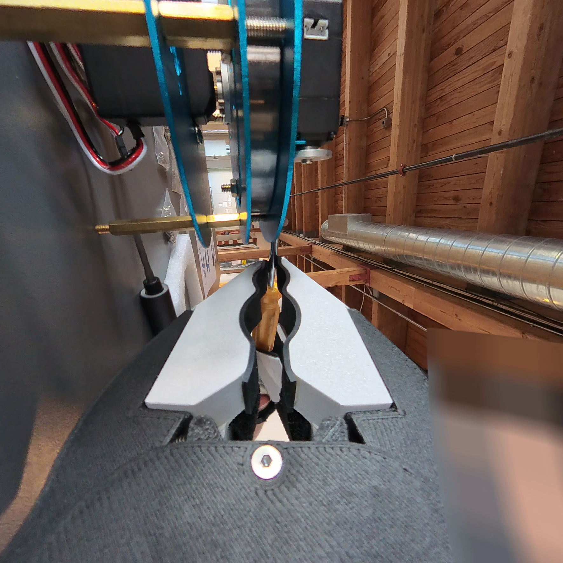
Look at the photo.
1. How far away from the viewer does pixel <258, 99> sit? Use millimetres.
66mm
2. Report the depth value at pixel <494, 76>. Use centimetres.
212cm
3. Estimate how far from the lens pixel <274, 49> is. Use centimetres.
6cm
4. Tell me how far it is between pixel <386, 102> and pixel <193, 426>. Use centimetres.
437cm
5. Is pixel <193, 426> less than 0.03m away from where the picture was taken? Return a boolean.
false
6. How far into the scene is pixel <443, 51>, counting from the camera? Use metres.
2.56m
